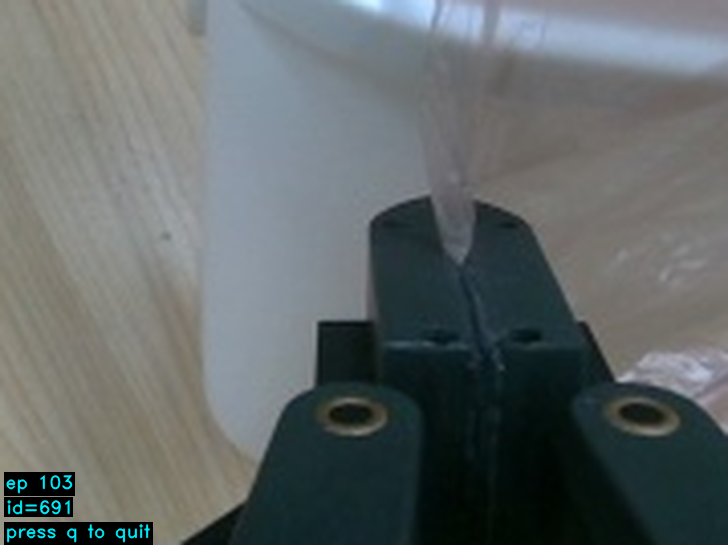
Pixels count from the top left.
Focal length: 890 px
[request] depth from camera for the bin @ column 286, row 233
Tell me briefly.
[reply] The depth of the bin @ column 286, row 233 is 0.140 m.
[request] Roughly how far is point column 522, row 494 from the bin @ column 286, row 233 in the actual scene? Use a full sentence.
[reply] The Euclidean distance from point column 522, row 494 to the bin @ column 286, row 233 measures 0.070 m.
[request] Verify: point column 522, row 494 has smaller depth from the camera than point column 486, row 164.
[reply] yes
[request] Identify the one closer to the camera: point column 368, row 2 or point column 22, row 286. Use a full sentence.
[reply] The nearer to the camera, of point column 368, row 2 and point column 22, row 286, is point column 368, row 2.
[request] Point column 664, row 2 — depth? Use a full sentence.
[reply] From the lens, point column 664, row 2 is about 0.094 m away.
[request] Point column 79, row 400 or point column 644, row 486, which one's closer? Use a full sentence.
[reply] Of point column 644, row 486 and point column 79, row 400, nearest the camera position is point column 644, row 486.
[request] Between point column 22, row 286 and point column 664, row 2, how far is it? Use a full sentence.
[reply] As the crow flies, point column 664, row 2 to point column 22, row 286 is 0.190 m.
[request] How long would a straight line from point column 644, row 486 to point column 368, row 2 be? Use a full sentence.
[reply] The actual distance between point column 644, row 486 and point column 368, row 2 is close to 0.052 m.
